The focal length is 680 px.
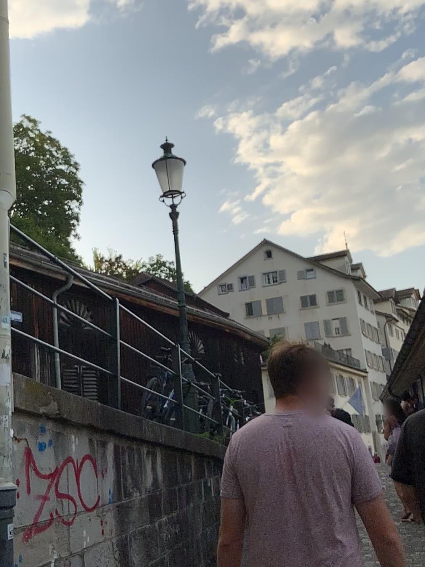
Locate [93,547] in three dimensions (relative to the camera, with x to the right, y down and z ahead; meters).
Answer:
(-0.74, 1.63, 4.15)

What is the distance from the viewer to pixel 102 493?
174 inches

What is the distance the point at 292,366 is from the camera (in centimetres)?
243

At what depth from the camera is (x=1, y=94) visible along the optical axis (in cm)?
361

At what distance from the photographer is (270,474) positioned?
2.23 metres

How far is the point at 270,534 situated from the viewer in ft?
7.17

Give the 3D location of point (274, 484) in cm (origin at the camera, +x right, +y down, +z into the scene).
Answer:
(20, 66, 222)

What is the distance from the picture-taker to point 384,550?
2127mm

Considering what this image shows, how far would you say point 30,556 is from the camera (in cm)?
330

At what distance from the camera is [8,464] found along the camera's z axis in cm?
304

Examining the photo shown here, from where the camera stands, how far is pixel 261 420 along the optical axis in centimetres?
236

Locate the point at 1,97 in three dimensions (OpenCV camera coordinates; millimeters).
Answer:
(-1124, -991, 3607)
